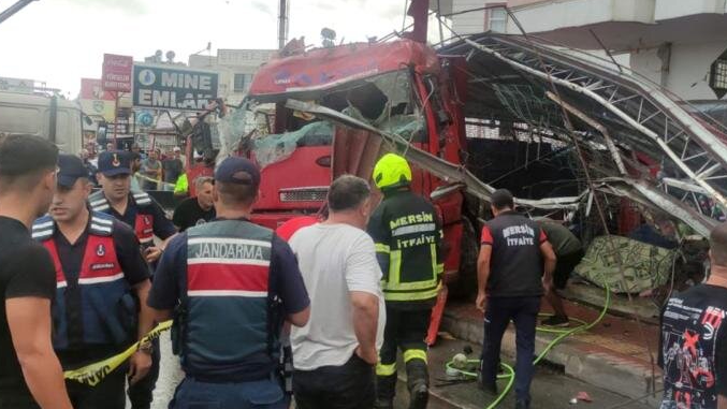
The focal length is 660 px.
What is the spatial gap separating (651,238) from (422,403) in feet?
15.9

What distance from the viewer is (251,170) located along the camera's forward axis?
2669mm

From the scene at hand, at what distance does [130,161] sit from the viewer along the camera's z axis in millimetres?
4537

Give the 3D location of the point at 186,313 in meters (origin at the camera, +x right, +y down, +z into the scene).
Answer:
(-0.69, 0.43, 2.59)

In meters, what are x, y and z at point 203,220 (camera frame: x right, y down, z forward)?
(-1.33, 0.13, 5.50)

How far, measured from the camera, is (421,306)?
15.9 ft

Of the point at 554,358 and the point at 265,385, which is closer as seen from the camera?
the point at 265,385

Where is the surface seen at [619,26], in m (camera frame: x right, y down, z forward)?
(3.56, -2.49, 9.25)

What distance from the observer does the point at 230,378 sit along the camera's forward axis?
2551 mm

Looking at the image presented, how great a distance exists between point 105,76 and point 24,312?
18.7 metres

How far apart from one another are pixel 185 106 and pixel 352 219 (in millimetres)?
15547

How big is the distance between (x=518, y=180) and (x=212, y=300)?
7.81 meters

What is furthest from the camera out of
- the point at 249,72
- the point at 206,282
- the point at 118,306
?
the point at 249,72

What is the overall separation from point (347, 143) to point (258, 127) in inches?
69.7

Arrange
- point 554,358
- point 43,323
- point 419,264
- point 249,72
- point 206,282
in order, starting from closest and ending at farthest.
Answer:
point 43,323 → point 206,282 → point 419,264 → point 554,358 → point 249,72

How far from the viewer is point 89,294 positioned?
2964 millimetres

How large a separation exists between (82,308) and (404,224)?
245 centimetres

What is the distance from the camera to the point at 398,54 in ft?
23.1

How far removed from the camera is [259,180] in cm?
278

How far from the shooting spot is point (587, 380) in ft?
18.4

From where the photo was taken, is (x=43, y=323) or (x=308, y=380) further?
(x=308, y=380)

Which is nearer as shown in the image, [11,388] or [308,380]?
[11,388]

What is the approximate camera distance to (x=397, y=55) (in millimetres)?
7042
